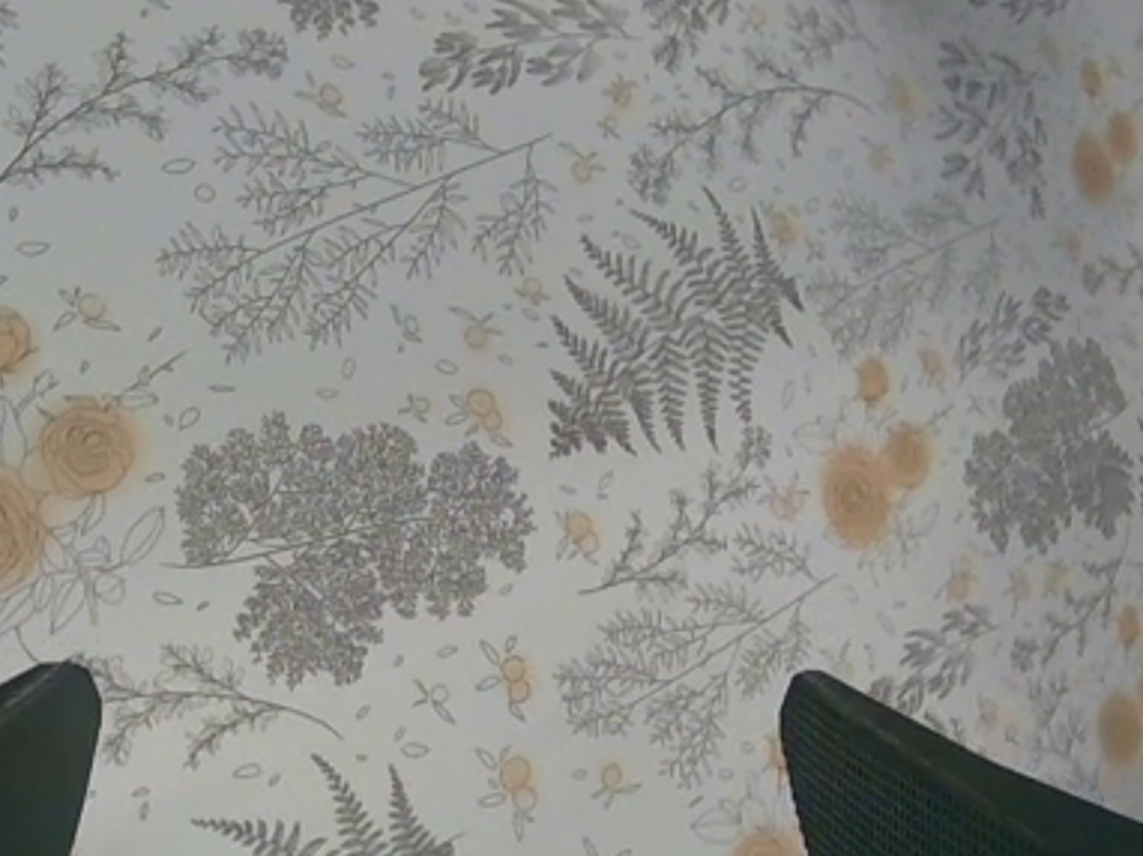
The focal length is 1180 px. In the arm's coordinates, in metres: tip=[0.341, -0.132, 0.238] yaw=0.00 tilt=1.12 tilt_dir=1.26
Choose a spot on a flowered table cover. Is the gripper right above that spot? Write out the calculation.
Flowered table cover: pixel (447, 300)
Going straight down, the gripper lands at: (38, 711)
Gap right in the image ≈ 0.132 m
Gap up in the image ≈ 0.146 m
Image right, in the arm's axes = (cos(yaw), sin(yaw)) = (cos(0.00), sin(0.00)) = (1.000, 0.000)
Image up, in the arm's axes = (-sin(yaw), cos(yaw)) = (0.000, 1.000)
Move = gap right × image right + gap up × image up = 0.132 × (1.000, 0.000) + 0.146 × (0.000, 1.000) = (0.132, 0.146) m
New position = tip + move = (0.341, -0.132) + (0.132, 0.146) = (0.473, 0.014) m
Distance to move = √(0.132² + 0.146²) = 0.197 m
Lined up (within 0.02 m)? 0.197 ≥ 0.02, so no
